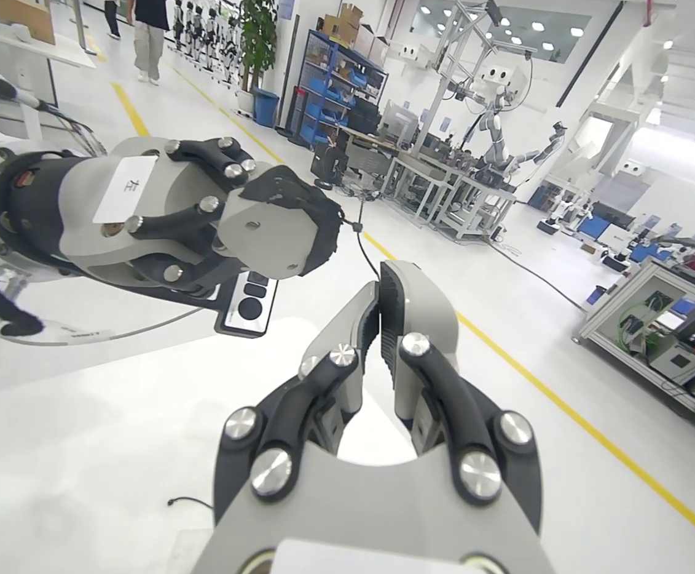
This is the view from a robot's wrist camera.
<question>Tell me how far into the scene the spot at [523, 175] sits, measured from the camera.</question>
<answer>3.94 m</answer>
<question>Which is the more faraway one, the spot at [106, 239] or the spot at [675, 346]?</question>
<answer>the spot at [675, 346]</answer>
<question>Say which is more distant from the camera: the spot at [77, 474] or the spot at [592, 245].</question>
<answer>the spot at [592, 245]</answer>
